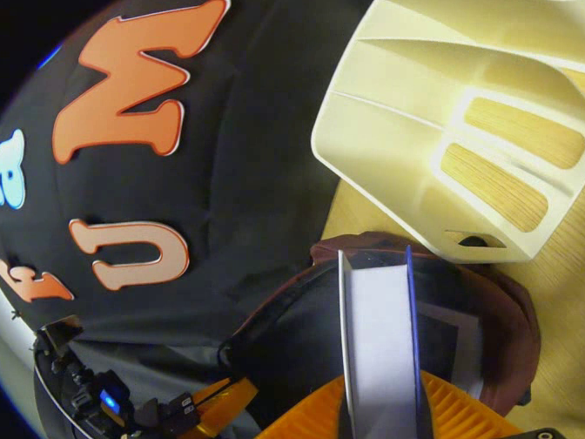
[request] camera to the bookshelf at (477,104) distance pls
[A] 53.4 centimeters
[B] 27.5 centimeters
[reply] [B] 27.5 centimeters
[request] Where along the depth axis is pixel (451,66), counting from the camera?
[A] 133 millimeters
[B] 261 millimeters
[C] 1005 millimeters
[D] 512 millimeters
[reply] [B] 261 millimeters
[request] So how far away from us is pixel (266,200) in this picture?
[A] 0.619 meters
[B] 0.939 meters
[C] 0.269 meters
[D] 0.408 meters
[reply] [A] 0.619 meters
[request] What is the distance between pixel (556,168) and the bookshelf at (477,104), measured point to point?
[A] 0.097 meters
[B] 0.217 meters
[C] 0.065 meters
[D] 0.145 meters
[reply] [D] 0.145 meters
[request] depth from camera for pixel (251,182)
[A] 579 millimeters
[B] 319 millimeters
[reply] [A] 579 millimeters
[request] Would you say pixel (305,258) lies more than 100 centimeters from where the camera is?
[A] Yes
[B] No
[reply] [B] No
